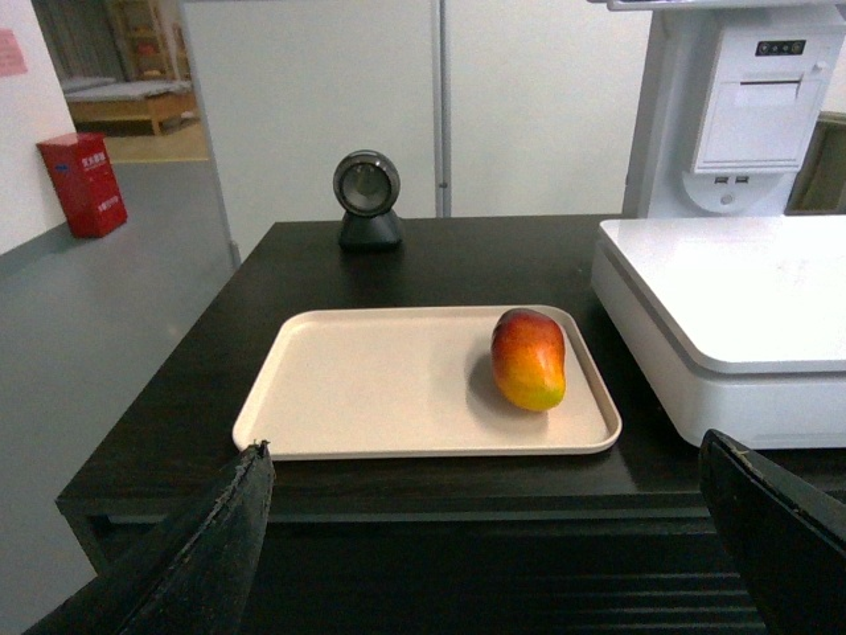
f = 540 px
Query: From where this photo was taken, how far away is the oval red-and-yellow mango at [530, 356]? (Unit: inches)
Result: 16.7in.
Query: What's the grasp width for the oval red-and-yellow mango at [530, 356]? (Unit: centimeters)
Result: 5.8cm.
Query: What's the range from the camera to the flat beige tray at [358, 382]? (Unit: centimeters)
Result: 49.0cm.
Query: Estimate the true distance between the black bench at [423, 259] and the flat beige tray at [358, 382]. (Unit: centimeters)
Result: 28.7cm.
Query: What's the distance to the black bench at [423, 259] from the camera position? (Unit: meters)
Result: 0.732m.
